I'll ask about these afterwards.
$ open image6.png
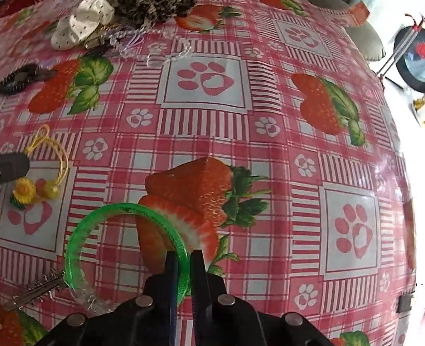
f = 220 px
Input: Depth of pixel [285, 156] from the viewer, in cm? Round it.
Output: 16
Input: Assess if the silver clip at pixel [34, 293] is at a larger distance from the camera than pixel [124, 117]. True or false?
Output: False
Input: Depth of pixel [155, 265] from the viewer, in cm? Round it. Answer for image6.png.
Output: 12
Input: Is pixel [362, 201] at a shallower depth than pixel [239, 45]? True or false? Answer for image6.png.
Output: True
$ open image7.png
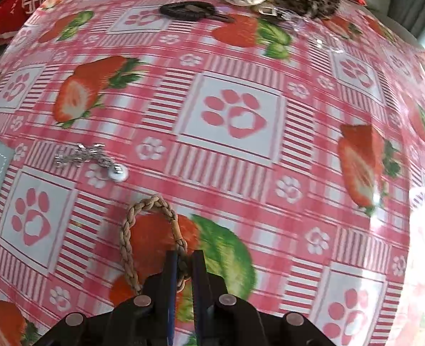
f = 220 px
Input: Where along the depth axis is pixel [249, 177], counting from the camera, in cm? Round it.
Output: 14
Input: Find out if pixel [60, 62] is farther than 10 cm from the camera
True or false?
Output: True
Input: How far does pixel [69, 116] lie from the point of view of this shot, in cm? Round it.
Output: 15
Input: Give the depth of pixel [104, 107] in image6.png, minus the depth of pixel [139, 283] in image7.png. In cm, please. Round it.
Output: 4
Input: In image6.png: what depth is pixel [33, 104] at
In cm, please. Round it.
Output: 15
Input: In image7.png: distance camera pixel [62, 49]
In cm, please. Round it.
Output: 19
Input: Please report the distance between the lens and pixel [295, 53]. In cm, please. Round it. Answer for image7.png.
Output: 19
